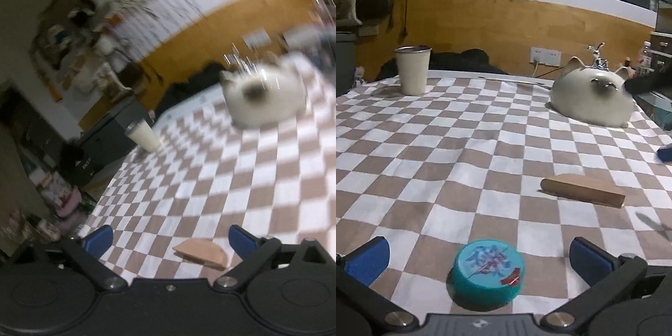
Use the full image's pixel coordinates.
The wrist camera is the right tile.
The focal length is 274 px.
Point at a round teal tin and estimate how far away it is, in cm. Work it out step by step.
Pixel: (487, 272)
Endpoints: (450, 270), (523, 280)
Size in the image = sqrt((523 - 450)^2 + (280 - 270)^2) = 74 px
Real size: about 4.7 cm
Distance from the camera = focal length * real size / size in the image = 274 * 4.7 / 74 = 17.4 cm
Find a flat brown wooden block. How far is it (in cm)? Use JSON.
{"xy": [582, 191], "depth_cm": 26.8}
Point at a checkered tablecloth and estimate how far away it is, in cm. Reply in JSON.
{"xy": [421, 172], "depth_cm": 29.6}
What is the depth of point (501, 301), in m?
0.159
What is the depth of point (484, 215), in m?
0.242
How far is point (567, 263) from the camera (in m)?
0.195
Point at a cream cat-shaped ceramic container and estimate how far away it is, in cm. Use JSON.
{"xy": [594, 99], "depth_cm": 46.8}
